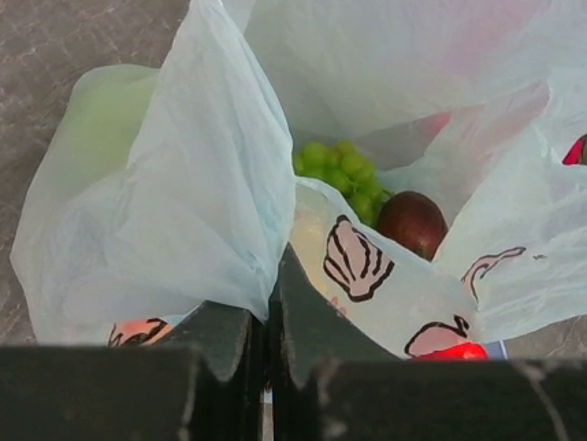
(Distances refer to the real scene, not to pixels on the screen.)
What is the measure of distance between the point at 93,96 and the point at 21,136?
59 millimetres

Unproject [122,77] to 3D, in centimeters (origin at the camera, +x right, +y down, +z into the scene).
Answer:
(-13.3, -11.1, 40.5)

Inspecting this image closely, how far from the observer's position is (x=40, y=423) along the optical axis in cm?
3.1

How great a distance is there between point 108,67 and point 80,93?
0.032 m

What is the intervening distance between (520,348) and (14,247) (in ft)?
1.456

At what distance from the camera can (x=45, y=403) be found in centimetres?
3.2

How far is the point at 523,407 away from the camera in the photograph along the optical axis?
3.3 centimetres

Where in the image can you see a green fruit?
(110, 115)

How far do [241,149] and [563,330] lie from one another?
0.514m

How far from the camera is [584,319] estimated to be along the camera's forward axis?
54.9 cm

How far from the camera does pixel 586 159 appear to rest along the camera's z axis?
0.548 m

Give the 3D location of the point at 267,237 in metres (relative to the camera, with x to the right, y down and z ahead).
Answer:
(-0.006, 0.003, 0.115)

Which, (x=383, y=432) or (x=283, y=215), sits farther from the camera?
(x=283, y=215)

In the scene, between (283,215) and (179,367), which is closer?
(179,367)

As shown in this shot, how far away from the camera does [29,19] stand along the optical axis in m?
0.390

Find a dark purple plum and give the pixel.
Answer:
(413, 222)

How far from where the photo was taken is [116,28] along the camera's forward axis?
41.4 cm

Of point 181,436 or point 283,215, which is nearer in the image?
point 181,436

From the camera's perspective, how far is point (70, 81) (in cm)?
39.5
